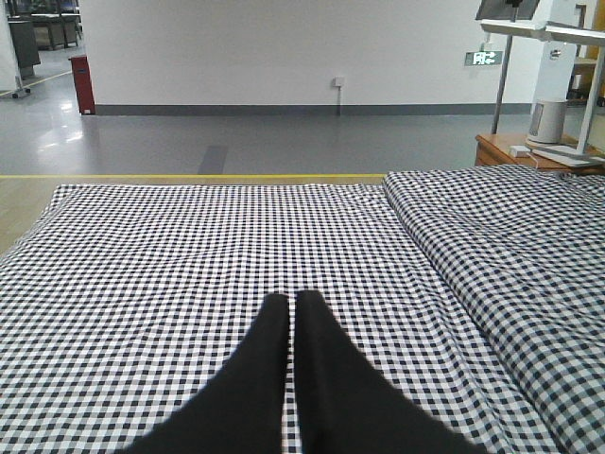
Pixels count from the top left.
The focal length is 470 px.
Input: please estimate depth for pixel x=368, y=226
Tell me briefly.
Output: The picture puts pixel x=368, y=226 at a depth of 124.4 cm.
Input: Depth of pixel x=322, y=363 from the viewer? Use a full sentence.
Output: From where the picture was taken, pixel x=322, y=363 is about 8.2 cm away.
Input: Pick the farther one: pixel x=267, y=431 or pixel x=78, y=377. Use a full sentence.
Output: As for pixel x=267, y=431 and pixel x=78, y=377, the farther away is pixel x=78, y=377.
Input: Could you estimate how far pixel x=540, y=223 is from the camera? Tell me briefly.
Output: Pixel x=540, y=223 is at a depth of 108.6 cm.
